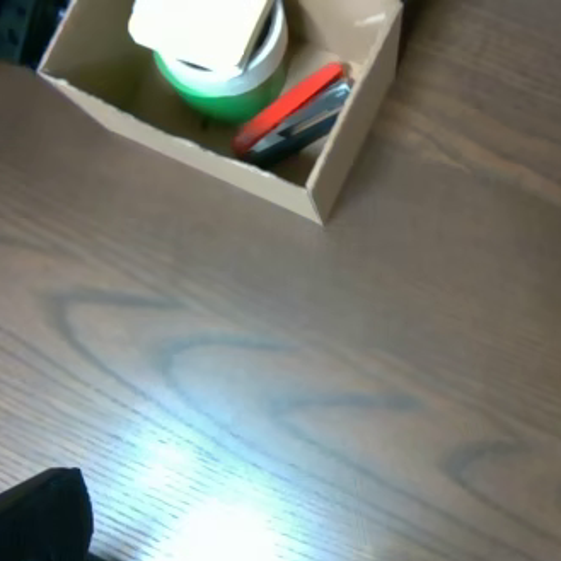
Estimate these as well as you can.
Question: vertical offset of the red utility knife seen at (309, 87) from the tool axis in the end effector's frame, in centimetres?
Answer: up 4.7

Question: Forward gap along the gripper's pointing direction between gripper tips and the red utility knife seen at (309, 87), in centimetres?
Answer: 37.0

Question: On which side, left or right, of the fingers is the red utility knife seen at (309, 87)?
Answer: left

